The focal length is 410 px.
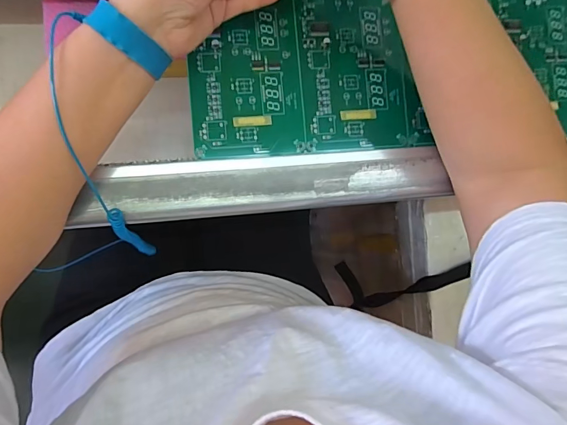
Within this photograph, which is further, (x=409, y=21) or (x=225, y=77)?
(x=225, y=77)

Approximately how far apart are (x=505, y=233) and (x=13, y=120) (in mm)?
347

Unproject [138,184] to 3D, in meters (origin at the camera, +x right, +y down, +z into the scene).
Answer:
(-0.121, -0.023, 0.324)

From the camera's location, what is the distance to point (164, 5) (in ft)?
0.831

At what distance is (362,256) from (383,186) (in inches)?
19.10

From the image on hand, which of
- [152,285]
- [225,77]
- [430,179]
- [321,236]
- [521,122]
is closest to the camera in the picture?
[521,122]

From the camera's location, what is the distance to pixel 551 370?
24.2 cm

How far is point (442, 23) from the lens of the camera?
0.992ft

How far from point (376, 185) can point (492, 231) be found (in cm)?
10.0

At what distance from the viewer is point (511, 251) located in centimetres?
30.5

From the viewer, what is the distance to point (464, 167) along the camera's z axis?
1.187 ft

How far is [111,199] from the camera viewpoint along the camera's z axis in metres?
0.318

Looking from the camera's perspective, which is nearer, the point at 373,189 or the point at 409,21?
the point at 409,21

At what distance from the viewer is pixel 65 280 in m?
0.510

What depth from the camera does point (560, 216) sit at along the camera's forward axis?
11.96 inches

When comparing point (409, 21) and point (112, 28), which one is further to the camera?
point (409, 21)

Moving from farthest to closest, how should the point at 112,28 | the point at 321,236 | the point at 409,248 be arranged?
1. the point at 321,236
2. the point at 409,248
3. the point at 112,28

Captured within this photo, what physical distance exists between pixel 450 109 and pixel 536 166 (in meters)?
0.075

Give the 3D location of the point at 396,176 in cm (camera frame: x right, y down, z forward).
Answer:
(10.3, -3.4, 38.9)

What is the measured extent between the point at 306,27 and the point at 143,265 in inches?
14.80

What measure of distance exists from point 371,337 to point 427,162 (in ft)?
0.576

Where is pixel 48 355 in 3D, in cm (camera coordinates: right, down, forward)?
(-26.3, 16.0, 43.0)

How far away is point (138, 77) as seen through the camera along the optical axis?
267 mm
